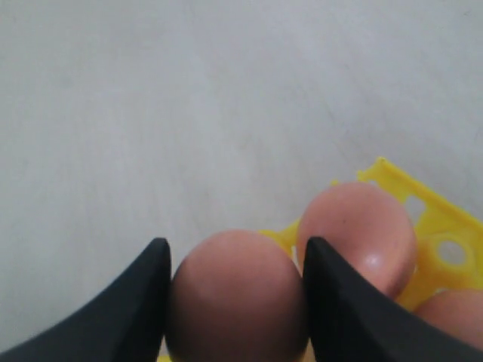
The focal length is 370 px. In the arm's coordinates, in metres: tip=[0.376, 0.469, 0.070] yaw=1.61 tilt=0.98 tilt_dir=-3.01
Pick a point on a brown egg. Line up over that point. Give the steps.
Brown egg: pixel (235, 298)
Where the gripper would land: (238, 264)
Gap right in the picture ≈ 0.001 m
Gap up in the picture ≈ -0.017 m
Picture right, in the arm's axes = (cos(yaw), sin(yaw)) = (cos(1.61), sin(1.61)) = (-0.039, 0.999)
Picture up, in the arm's axes = (-sin(yaw), cos(yaw)) = (-0.999, -0.039)
Move = gap right × picture right + gap up × picture up = 0.001 × (-0.039, 0.999) + (-0.017) × (-0.999, -0.039) = (0.017, 0.002) m
Target = tip + move = (0.376, 0.469) + (0.017, 0.002) = (0.393, 0.471) m
Distance to move = √(0.017² + 0.002²) = 0.017 m
Lined up already (within 0.02 m)? 0.017 < 0.02, so yes
